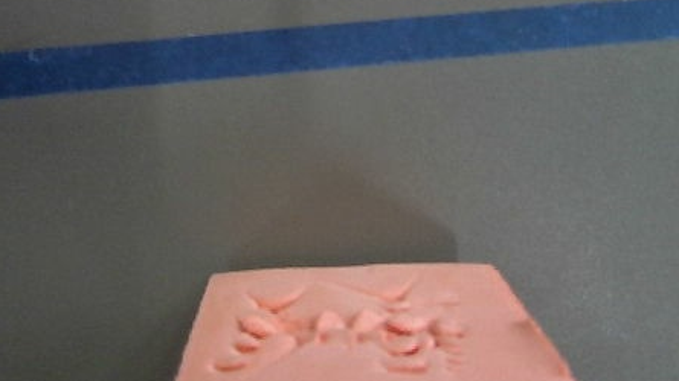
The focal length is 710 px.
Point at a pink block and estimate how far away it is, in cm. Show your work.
Position in the image: (383, 364)
Opposite edges: (182, 364), (565, 364)
Size in pixels = 565 - 182 = 383 px
Actual size: about 6.0 cm
Depth = focal length * actual size / size in pixels = 710 * 6.0 / 383 = 11.1 cm
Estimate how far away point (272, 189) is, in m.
0.157
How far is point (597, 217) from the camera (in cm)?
16.6
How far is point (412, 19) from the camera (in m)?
0.155
